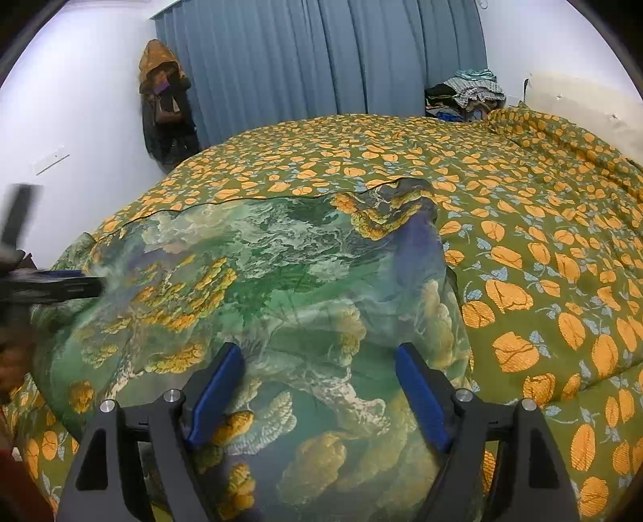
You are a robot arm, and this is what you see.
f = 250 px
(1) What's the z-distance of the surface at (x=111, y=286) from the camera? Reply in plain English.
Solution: 6.8 inches from the camera.
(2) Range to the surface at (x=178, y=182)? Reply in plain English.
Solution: I'd estimate 28.1 inches.
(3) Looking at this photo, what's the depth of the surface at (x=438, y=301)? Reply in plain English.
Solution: That's 4.7 inches.
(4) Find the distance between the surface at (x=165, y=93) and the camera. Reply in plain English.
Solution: 55.7 inches or so.
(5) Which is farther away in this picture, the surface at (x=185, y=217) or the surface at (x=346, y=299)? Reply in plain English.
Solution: The surface at (x=185, y=217) is further away.
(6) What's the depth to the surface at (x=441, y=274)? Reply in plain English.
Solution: About 5.1 inches.
